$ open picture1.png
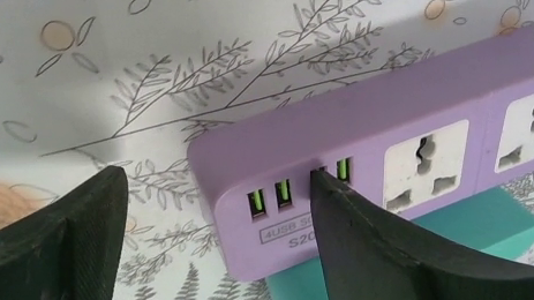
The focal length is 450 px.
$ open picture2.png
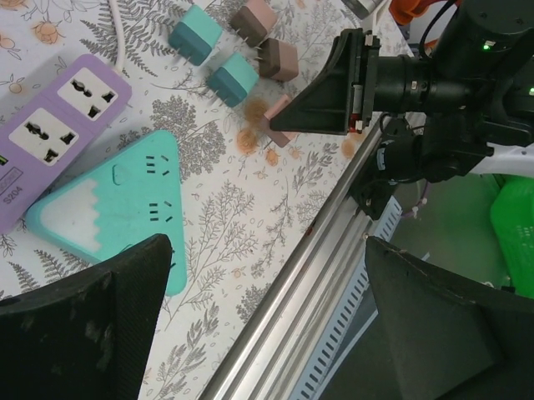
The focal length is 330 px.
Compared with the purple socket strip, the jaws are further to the right in the image.
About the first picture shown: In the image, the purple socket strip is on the right.
